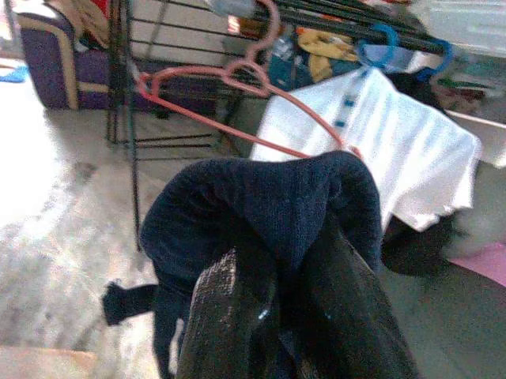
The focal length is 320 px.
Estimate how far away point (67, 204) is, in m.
1.118
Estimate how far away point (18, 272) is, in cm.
86.7
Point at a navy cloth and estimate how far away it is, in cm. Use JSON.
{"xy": [283, 199], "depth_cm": 6.7}
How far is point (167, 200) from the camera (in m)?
0.091
